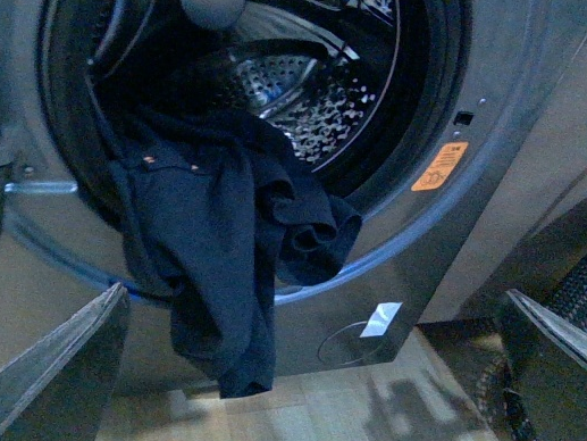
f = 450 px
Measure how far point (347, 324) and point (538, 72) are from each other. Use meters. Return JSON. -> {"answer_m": 0.396}
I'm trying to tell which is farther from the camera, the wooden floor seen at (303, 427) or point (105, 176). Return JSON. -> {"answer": "wooden floor seen at (303, 427)"}
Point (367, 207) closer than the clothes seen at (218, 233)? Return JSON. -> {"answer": false}
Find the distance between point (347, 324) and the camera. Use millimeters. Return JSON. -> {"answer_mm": 662}
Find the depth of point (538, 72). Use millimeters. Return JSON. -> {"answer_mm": 446}
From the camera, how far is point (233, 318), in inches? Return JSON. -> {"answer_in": 13.7}
